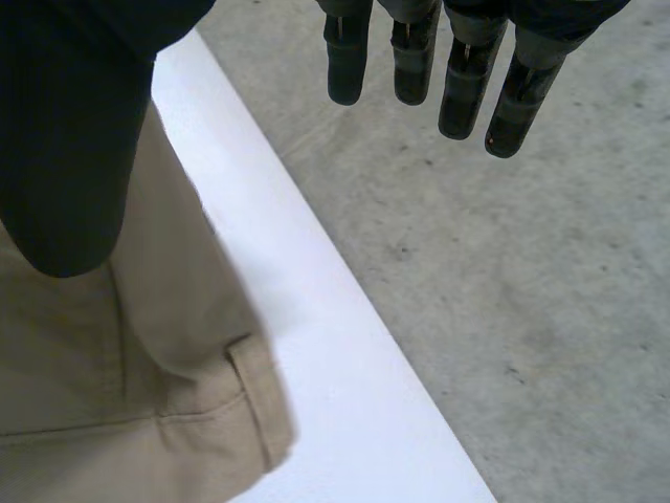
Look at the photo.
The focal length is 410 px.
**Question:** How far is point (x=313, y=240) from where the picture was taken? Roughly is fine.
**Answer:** About 0.52 m.

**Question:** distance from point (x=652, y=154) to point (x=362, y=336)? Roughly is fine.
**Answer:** About 0.38 m.

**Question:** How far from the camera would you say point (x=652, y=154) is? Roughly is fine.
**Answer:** About 0.46 m.

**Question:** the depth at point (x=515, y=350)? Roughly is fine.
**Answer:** About 0.51 m.

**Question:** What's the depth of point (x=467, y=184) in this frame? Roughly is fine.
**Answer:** About 0.52 m.

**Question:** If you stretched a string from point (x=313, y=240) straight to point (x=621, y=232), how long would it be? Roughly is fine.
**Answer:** About 0.36 m.

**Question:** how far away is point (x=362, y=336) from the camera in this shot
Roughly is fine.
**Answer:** About 0.47 m.

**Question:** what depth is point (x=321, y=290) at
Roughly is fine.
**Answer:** About 0.46 m.

